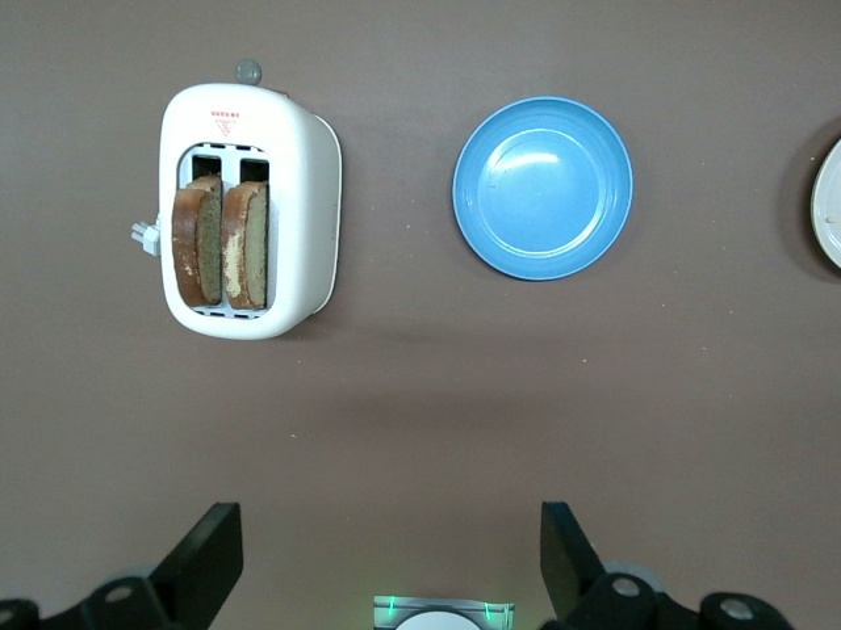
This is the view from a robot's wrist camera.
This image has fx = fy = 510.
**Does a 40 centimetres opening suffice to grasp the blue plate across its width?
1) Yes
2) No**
1) Yes

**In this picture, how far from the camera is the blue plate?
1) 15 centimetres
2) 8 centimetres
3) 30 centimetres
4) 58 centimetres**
4) 58 centimetres

